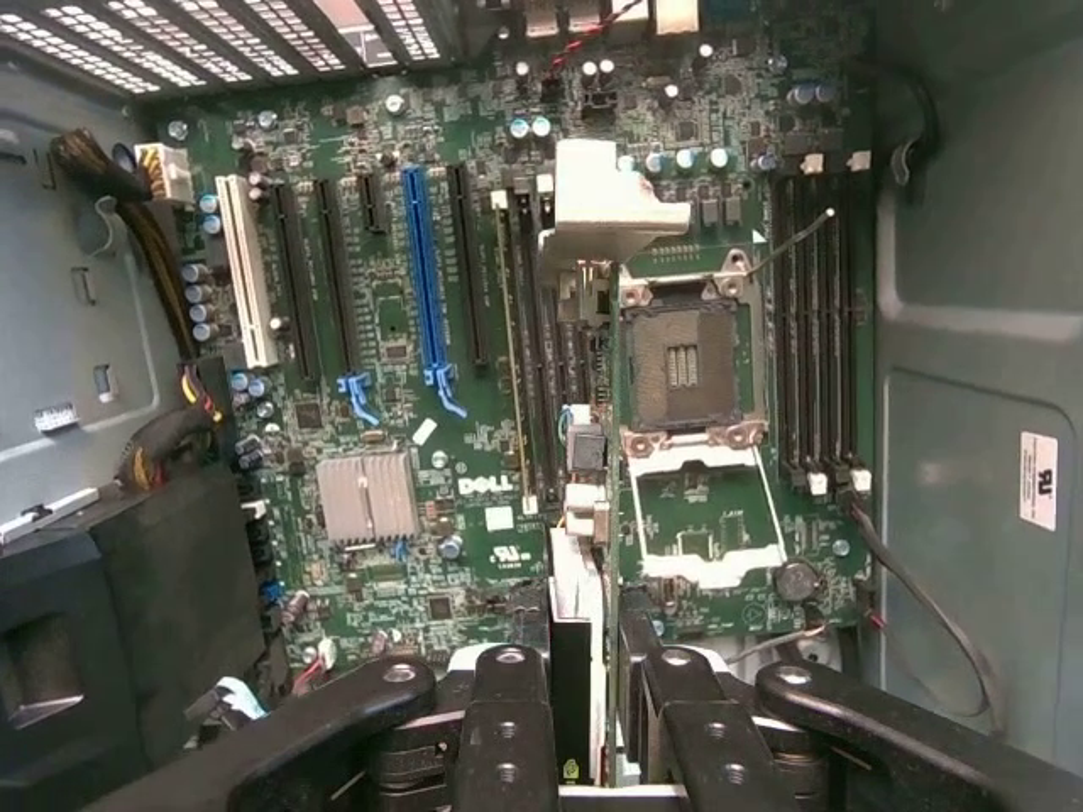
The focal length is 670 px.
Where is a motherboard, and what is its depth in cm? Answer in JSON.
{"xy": [430, 401], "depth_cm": 32.3}
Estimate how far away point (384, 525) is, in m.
0.323
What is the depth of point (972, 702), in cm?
25.6
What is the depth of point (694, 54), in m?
0.291
